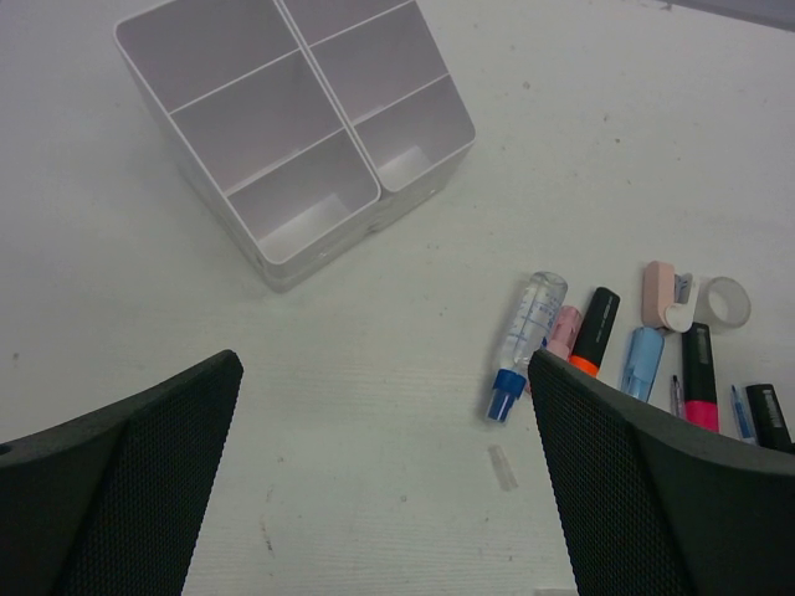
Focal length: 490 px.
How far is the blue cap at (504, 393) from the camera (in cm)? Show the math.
Real size: about 3.9 cm
Edge pixels: (492, 418), (514, 373)
Size in pixels = sqrt((514 - 492)^2 + (418 - 373)^2) = 50 px
Distance = focal length * real size / size in pixels = 490 * 3.9 / 50 = 38.2 cm
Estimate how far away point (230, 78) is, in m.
0.305
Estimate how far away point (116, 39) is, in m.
0.262
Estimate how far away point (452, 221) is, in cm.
42.5
